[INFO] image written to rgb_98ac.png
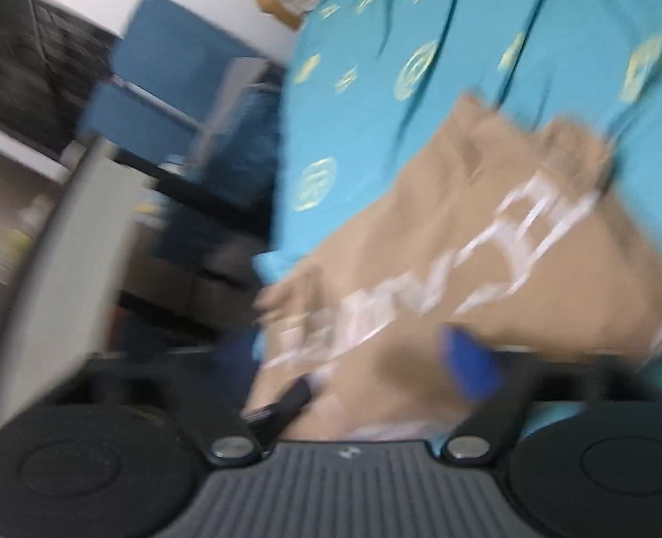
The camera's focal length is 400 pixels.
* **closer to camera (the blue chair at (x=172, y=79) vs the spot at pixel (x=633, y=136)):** spot at pixel (x=633, y=136)
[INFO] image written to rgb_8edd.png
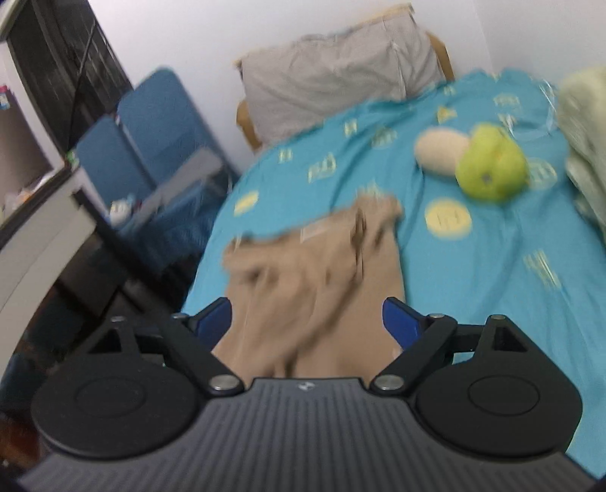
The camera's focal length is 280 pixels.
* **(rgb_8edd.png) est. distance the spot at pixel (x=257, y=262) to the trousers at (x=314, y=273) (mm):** 105
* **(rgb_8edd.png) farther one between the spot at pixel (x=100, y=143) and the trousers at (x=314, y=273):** spot at pixel (x=100, y=143)
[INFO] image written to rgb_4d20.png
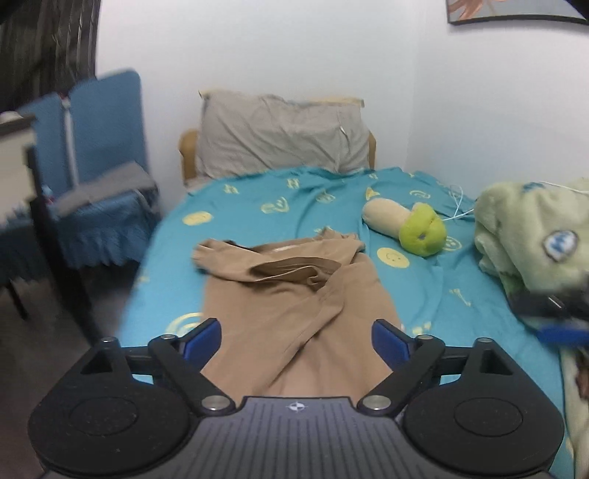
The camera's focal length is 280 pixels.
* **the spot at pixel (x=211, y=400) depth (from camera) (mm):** 60
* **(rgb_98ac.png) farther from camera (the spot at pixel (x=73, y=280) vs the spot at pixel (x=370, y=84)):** spot at pixel (x=73, y=280)
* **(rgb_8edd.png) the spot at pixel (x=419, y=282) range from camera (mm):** 305
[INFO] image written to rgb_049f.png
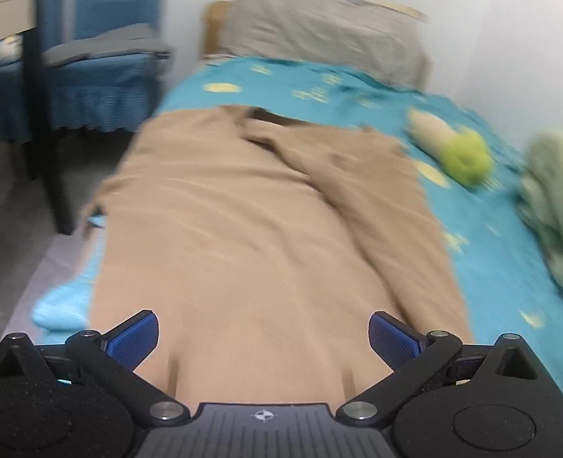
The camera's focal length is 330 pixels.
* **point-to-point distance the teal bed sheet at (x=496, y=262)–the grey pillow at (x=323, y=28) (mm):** 894
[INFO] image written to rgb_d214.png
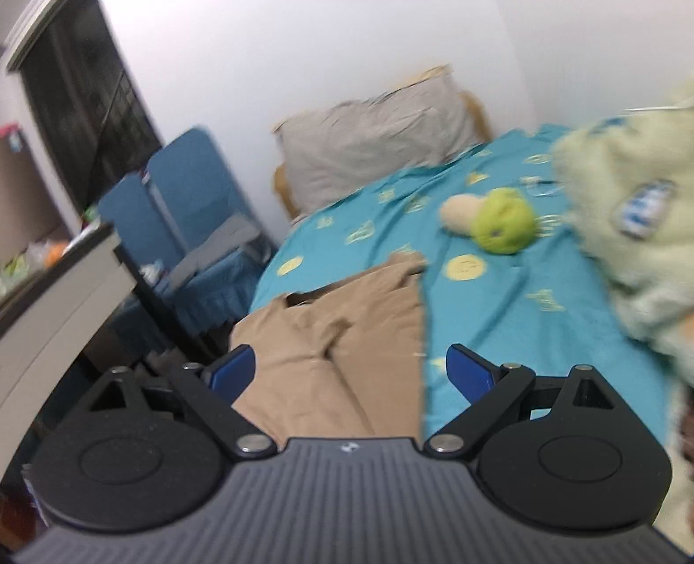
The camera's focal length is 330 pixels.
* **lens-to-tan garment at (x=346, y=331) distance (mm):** 505
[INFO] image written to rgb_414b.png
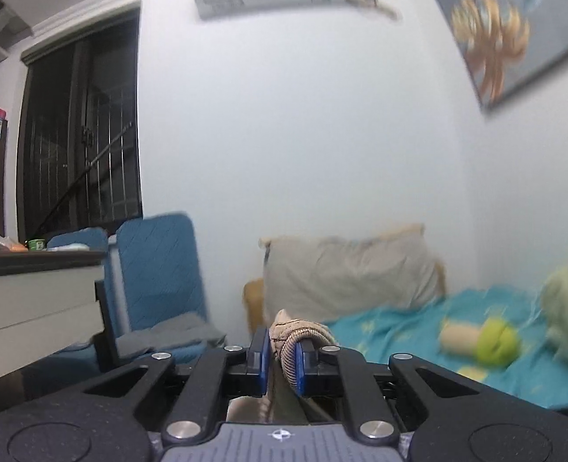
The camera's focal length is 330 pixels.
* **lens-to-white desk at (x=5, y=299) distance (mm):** 398
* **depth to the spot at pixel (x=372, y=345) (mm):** 838
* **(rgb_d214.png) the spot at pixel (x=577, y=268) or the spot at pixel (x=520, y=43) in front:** spot at pixel (x=577, y=268)
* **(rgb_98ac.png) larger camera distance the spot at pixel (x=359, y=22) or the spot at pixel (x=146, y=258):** spot at pixel (x=146, y=258)
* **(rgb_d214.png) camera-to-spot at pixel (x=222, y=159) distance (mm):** 1336
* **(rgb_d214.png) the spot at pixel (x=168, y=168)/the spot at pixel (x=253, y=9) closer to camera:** spot at pixel (x=253, y=9)
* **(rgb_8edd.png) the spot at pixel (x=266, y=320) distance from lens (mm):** 316
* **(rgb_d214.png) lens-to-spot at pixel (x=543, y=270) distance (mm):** 467
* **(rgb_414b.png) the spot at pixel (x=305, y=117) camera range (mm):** 1519
